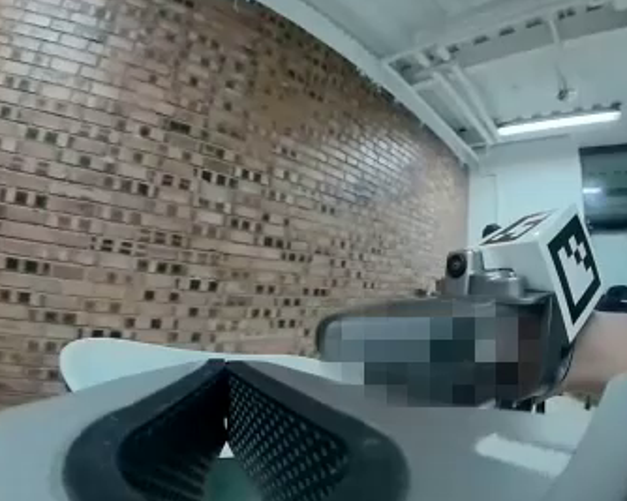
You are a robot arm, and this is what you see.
**Question:** Between the spot at (346, 2) and the spot at (145, 132), which is further from where the shot was taken?
**Answer:** The spot at (346, 2).

**Question:** checking depth order, the spot at (417, 207) or the spot at (479, 145) nearer the camera?
**Answer:** The spot at (417, 207).

**Question:** What's the depth to the spot at (181, 263)?
**Answer:** Roughly 1.08 m.

